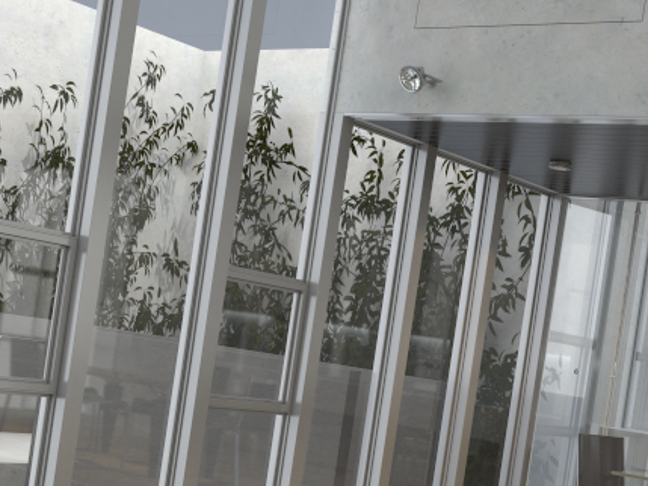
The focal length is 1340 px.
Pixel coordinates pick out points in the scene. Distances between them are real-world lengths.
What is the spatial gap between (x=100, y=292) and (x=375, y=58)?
92.5 inches

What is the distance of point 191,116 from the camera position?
7.69 meters

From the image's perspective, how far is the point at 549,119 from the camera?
7555mm

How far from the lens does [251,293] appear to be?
8.13 meters

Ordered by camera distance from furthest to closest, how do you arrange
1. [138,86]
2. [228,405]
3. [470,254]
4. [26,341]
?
1. [470,254]
2. [228,405]
3. [138,86]
4. [26,341]

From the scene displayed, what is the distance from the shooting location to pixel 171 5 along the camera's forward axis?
7.54m

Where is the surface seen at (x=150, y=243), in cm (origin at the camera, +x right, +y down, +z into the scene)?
(-95, 1, 751)

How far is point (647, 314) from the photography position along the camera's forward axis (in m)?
9.92

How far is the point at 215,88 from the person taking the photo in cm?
782

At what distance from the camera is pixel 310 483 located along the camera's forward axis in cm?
865

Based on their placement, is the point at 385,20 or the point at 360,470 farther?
the point at 360,470

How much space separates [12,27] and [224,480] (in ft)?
9.55

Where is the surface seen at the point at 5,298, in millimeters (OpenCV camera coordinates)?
(-1578, 282, 6814)

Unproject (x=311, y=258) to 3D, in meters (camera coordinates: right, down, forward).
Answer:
(-0.07, 0.10, 8.48)

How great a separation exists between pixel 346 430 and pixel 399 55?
97.9 inches

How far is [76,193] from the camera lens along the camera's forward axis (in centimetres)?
711

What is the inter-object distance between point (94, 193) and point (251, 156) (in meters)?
1.28

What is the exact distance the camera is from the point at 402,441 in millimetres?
9372

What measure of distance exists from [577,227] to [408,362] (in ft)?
6.64

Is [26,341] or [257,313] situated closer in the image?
[26,341]

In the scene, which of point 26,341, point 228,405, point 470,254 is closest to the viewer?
point 26,341

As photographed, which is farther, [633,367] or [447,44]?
[633,367]

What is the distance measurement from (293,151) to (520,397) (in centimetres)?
329
